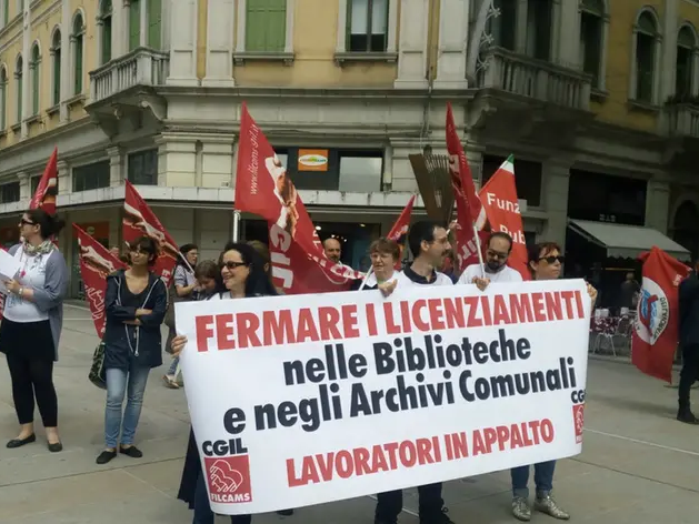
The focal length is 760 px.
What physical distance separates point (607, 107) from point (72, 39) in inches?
640

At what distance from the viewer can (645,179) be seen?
2164 centimetres

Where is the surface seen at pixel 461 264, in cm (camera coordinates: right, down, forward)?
(104, 3, 701)

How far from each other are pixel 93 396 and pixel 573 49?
49.7ft

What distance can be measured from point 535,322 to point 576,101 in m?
15.4

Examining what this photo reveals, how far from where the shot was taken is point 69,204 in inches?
819

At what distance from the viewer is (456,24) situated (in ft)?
55.8

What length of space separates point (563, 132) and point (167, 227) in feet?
33.1

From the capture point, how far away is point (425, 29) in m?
17.2

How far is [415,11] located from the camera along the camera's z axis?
17.3 metres

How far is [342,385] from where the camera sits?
4.14m

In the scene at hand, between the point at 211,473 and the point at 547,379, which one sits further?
the point at 547,379

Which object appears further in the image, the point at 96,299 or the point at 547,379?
the point at 96,299

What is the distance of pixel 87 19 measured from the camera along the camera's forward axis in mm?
22795

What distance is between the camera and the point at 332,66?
17.8m

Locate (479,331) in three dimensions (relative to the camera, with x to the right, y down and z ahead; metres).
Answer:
(0.79, 0.42, 4.62)

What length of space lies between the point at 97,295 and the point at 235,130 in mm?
10103

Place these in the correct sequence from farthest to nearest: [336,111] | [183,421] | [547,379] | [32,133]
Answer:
[32,133], [336,111], [183,421], [547,379]

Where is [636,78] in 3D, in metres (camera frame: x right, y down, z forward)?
(7.91, -5.08, 20.86)

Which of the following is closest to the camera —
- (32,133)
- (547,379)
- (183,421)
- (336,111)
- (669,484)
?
(547,379)

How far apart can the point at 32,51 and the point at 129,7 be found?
8.63 metres

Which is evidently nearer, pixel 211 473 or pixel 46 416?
pixel 211 473

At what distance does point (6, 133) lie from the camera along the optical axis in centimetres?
3038
